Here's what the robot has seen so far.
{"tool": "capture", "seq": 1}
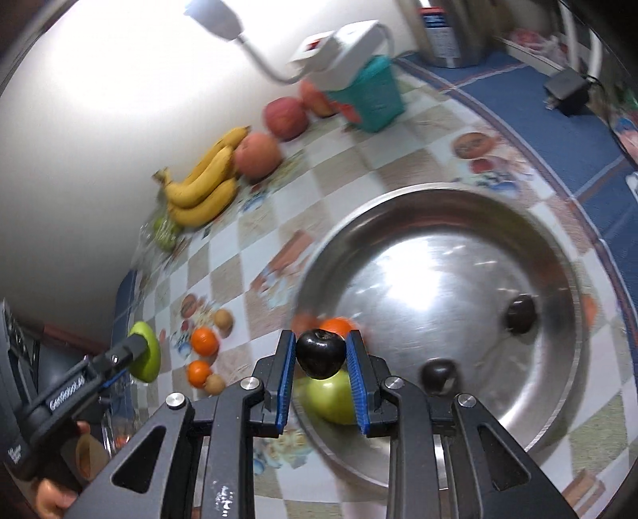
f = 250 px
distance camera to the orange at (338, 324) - 18 centimetres.
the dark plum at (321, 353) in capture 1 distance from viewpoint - 11 centimetres.
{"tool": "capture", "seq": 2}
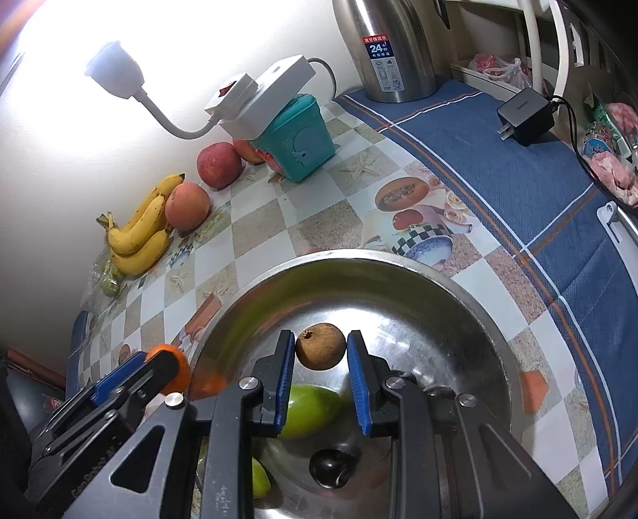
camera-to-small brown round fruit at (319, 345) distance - 12 centimetres.
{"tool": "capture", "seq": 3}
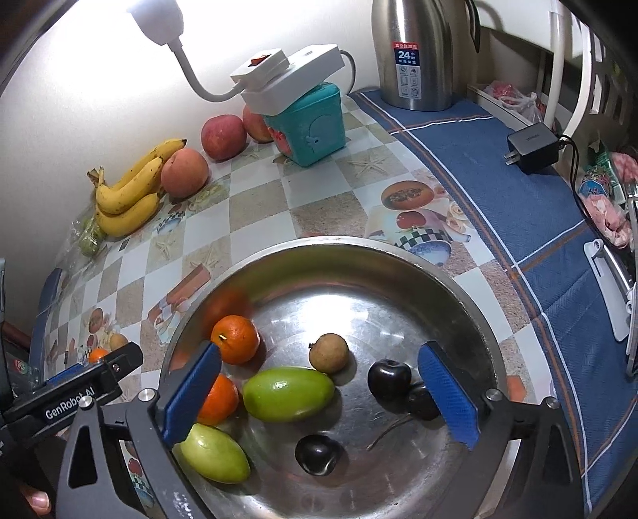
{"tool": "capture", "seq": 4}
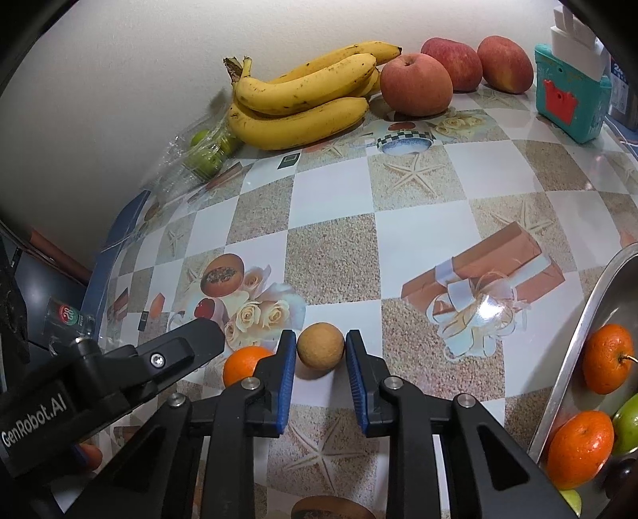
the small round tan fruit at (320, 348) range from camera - 12 centimetres.
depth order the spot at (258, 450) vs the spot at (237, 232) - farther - The spot at (237, 232).
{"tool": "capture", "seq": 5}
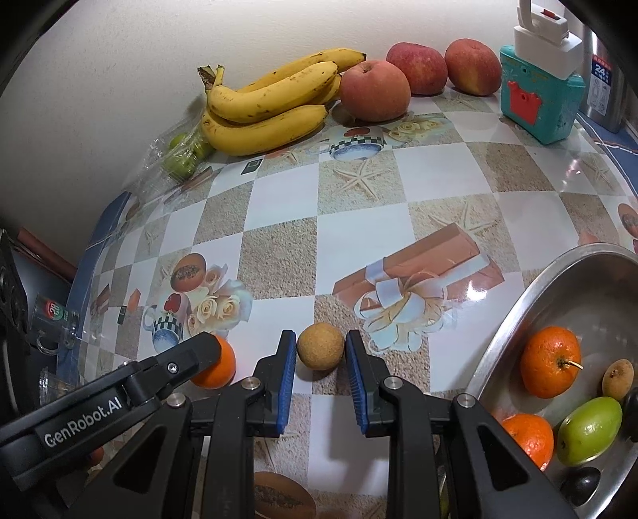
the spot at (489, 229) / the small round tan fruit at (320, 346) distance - 13 centimetres.
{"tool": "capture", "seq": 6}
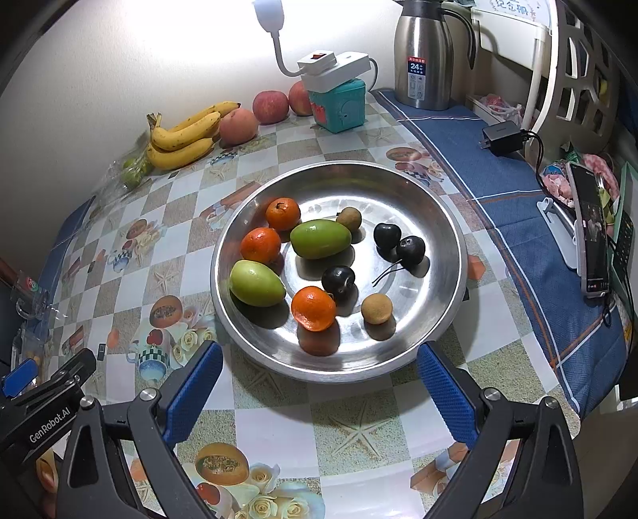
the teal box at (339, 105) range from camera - 31 centimetres.
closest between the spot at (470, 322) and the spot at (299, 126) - The spot at (470, 322).
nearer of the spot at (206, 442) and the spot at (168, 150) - The spot at (206, 442).
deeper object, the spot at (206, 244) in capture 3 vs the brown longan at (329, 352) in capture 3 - The spot at (206, 244) in capture 3.
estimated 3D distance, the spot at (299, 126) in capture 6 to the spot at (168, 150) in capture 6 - 27 centimetres.
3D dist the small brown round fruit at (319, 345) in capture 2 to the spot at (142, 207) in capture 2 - 41 centimetres.
